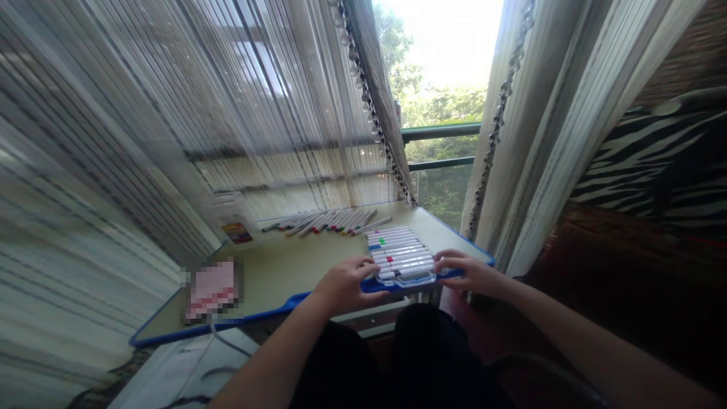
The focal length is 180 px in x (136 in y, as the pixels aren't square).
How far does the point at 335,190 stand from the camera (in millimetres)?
637

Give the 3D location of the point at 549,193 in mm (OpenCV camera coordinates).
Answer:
(625, -56, 629)

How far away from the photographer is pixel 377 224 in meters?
0.539

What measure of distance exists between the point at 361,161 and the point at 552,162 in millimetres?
613

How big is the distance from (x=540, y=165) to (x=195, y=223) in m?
0.974

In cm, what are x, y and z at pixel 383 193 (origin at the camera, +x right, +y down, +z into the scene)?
(4.8, -6.0, 69.6)

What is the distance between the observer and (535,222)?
691mm

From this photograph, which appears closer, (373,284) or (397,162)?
(373,284)

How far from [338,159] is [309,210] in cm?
27.3

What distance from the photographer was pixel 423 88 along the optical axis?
20.306 ft

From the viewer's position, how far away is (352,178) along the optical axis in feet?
1.998

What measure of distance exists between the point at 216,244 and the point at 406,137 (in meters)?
0.725

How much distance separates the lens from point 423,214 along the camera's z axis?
0.607m

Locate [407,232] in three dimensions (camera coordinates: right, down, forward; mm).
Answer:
(97, 95, 475)

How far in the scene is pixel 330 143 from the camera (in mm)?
525

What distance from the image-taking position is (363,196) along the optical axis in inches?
26.82

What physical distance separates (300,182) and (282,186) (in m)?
0.058

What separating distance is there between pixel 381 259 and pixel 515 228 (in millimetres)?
565

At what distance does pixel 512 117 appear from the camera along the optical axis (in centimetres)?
50.8
